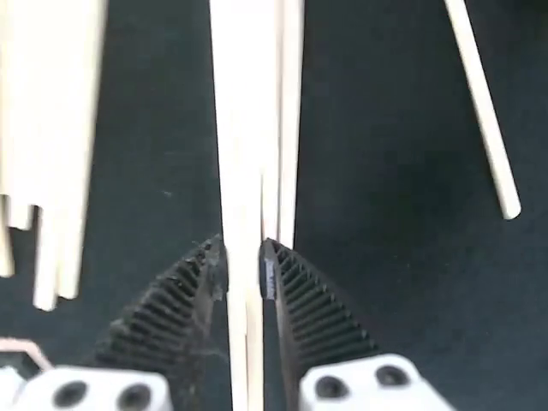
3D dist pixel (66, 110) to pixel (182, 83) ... 4 cm
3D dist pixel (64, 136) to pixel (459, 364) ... 23 cm
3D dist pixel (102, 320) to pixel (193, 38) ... 13 cm
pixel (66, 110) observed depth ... 15 cm
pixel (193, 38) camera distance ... 15 cm
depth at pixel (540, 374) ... 23 cm
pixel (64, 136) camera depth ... 15 cm
